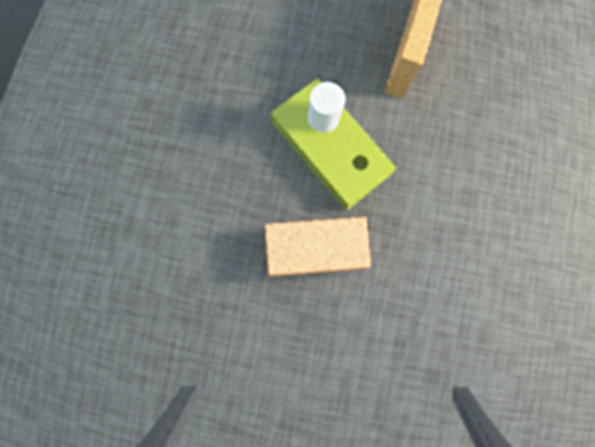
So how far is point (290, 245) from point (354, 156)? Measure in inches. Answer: 3
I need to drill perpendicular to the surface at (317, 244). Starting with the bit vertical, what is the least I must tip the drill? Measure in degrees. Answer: 0
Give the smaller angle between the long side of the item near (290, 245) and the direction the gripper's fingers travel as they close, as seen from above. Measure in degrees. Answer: 5
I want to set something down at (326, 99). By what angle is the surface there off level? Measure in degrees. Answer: 0
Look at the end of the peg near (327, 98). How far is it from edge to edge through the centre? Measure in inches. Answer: 1
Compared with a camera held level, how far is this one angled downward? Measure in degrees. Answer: 81
